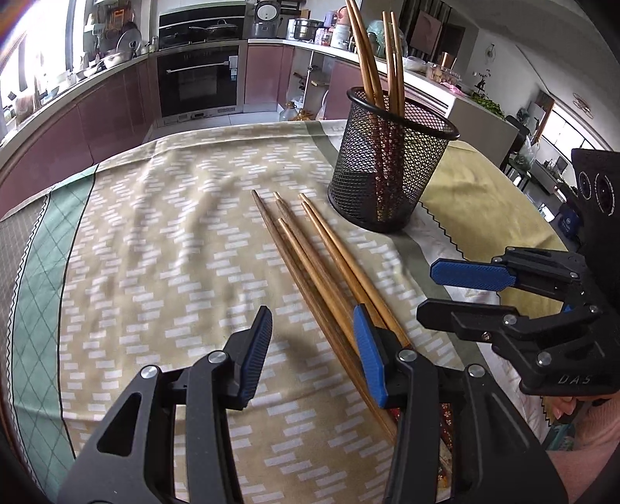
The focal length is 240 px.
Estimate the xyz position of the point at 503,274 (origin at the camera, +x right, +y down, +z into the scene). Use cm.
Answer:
(12.1, 1.5, 11.6)

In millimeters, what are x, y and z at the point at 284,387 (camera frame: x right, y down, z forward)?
(-15, 73, 112)

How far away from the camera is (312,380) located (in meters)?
0.116

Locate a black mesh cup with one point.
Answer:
(386,174)

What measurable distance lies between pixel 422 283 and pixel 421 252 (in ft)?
0.100

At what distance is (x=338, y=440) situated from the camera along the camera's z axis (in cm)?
9.6

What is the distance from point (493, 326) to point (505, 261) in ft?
0.216

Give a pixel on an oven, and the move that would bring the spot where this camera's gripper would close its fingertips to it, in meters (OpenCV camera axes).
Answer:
[197,81], offset (-1.061, -1.581, 1.455)

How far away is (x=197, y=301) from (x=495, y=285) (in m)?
0.191

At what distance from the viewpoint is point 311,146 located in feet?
0.876

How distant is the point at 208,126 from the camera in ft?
5.877

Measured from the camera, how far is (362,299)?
0.148 metres

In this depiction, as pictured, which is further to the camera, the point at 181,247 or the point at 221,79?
the point at 221,79

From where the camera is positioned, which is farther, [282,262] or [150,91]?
[150,91]

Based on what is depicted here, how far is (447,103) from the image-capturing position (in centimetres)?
54.4

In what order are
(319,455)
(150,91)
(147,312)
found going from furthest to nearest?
(150,91) > (147,312) > (319,455)

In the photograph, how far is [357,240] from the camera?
7.30 inches

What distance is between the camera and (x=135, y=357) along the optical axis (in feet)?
0.329

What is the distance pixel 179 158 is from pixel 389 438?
0.979ft
